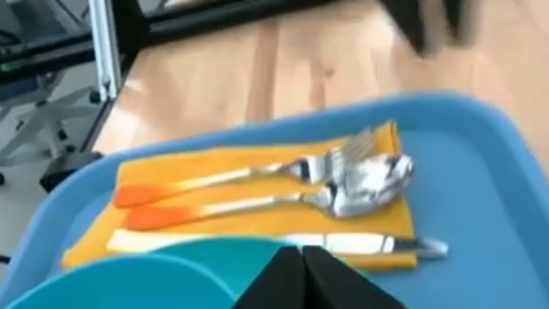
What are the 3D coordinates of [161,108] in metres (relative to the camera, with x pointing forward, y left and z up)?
(0.501, 0.116, 0.046)

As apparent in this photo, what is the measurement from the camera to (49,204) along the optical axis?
1.240 feet

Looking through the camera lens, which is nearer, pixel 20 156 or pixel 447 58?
pixel 447 58

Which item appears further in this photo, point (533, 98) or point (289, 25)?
point (289, 25)

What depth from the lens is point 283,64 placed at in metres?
0.505

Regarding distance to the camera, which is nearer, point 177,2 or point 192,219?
point 192,219

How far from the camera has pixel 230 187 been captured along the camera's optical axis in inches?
14.02

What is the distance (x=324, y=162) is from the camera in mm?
353

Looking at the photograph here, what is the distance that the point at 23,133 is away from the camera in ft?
7.268

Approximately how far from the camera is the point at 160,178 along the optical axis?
378 millimetres

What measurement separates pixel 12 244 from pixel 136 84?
1.426 meters

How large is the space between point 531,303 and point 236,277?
6.13 inches

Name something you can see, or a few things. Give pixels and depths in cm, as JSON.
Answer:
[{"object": "knife", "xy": [355, 244], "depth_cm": 29.3}]

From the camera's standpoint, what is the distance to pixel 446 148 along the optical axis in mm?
347

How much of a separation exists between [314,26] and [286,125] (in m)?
0.210

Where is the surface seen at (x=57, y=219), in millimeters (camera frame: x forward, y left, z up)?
(377, 172, -52)

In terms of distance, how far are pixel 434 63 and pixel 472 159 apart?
13.2 cm

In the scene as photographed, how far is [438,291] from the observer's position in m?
0.266
